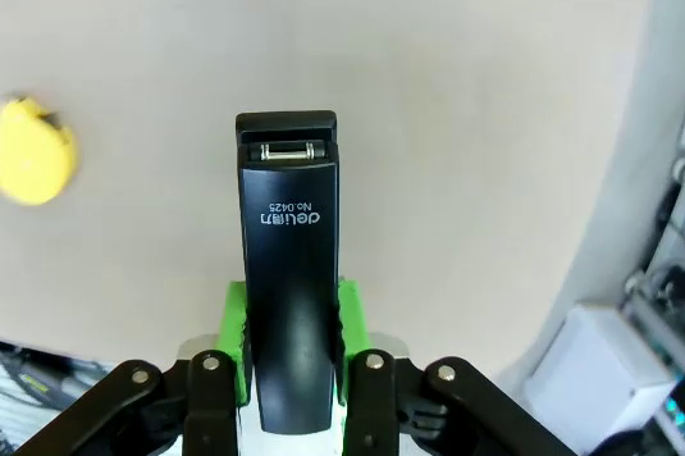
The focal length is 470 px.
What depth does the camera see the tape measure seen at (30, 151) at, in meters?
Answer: About 0.256 m from the camera.
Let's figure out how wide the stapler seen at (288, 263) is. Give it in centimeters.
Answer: Something like 2.4 cm.
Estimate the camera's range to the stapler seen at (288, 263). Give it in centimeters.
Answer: The camera is 12.0 cm from the stapler seen at (288, 263).
